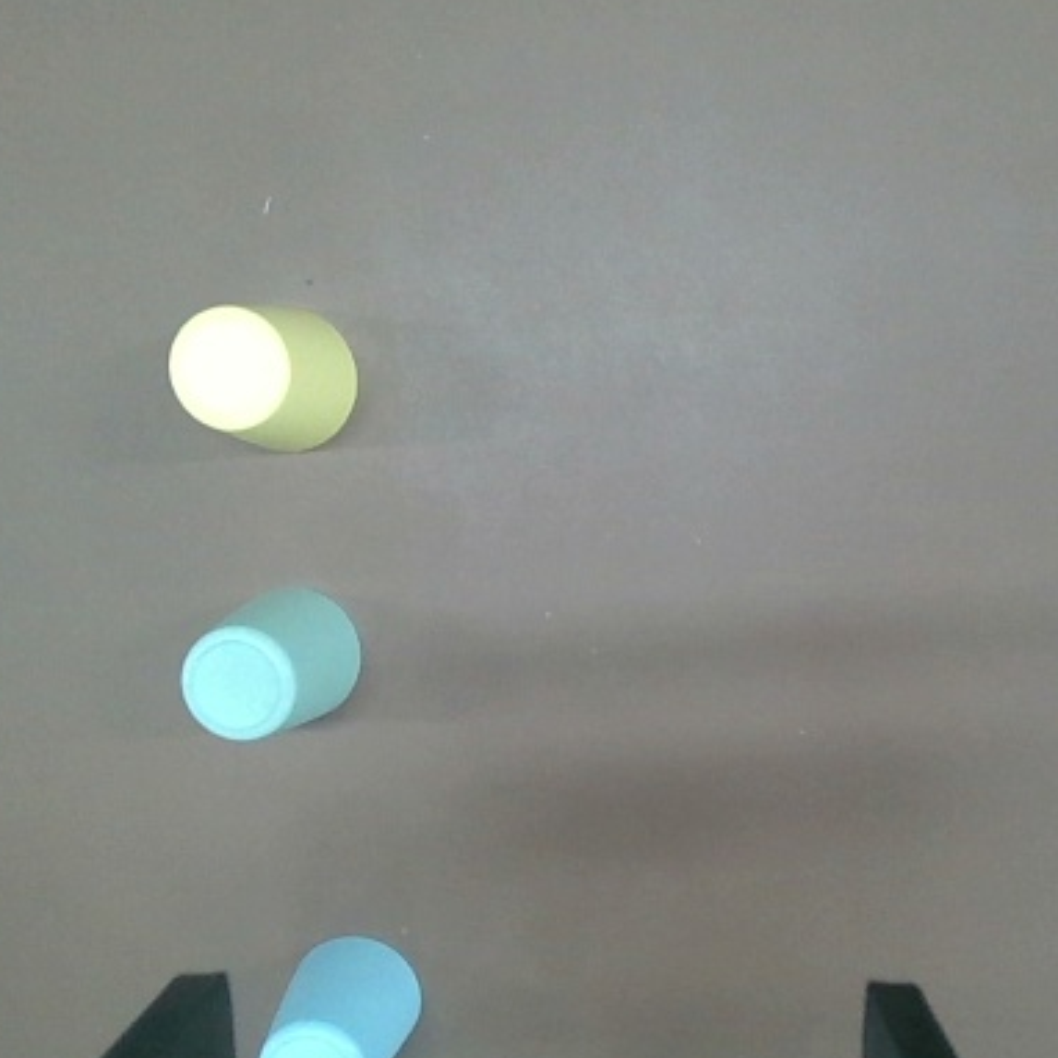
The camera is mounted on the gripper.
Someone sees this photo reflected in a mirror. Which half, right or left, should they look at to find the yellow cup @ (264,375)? right
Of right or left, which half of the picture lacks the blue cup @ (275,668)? right
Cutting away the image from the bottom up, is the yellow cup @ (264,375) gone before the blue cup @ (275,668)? no
